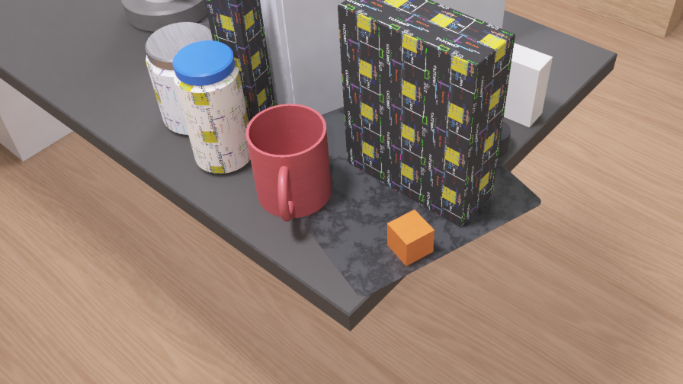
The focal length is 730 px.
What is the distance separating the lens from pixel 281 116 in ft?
2.615

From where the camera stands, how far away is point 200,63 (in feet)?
2.494

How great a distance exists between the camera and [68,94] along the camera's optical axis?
972mm

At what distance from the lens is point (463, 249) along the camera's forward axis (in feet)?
6.135

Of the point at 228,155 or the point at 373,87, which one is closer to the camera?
the point at 373,87

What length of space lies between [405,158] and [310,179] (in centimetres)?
10.3

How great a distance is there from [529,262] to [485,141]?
3.882 feet

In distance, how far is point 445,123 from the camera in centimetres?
69.5

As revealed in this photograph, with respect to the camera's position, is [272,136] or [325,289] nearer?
[325,289]

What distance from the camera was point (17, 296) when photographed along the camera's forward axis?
1838mm

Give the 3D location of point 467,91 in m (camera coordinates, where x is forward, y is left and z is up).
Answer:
(0.650, -0.112, 0.089)

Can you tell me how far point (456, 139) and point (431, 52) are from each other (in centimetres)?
9.2

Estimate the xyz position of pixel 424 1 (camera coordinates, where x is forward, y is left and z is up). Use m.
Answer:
(0.700, -0.080, 0.183)

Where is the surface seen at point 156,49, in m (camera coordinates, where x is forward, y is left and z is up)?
(0.835, 0.211, 0.163)

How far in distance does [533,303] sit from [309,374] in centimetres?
56.1

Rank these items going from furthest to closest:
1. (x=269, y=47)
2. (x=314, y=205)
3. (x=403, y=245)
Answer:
(x=269, y=47) > (x=314, y=205) > (x=403, y=245)

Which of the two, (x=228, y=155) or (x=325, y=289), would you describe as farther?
(x=228, y=155)

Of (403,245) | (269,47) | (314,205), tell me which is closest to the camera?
(403,245)

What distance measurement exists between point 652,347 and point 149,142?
1268 mm

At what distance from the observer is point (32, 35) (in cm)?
107.7

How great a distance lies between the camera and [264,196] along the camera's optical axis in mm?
788

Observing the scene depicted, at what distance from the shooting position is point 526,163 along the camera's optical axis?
6.812 ft

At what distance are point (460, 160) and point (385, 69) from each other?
0.375ft
